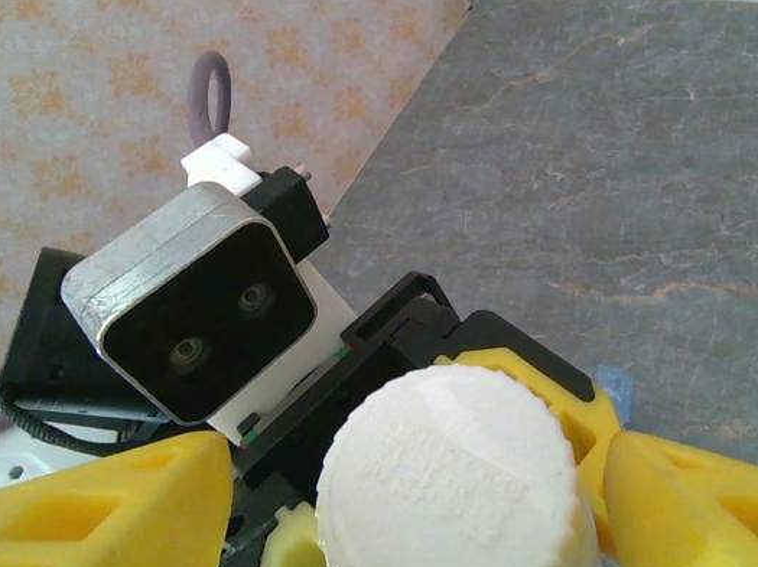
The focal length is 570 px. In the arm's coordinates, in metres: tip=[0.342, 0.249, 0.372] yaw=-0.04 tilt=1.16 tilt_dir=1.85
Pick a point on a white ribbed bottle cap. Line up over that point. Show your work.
White ribbed bottle cap: pixel (451, 497)
Where the gripper would land: (419, 458)
Error right in the picture ≈ 0.008 m
Error up in the picture ≈ -0.008 m
Picture right, in the arm's axes = (cos(yaw), sin(yaw)) = (cos(-0.04), sin(-0.04)) = (0.999, -0.040)
Picture up, in the arm's axes = (-sin(yaw), cos(yaw)) = (0.040, 0.999)
Move = error right × picture right + error up × picture up = 0.008 × (0.999, -0.040) + (-0.008) × (0.040, 0.999) = (0.008, -0.008) m
Goal = tip + move = (0.342, 0.249) + (0.008, -0.008) = (0.350, 0.241) m
Distance to move = √(0.008² + (-0.008)²) = 0.011 m
Already lined up (within 0.02 m)? 0.011 < 0.02, so yes
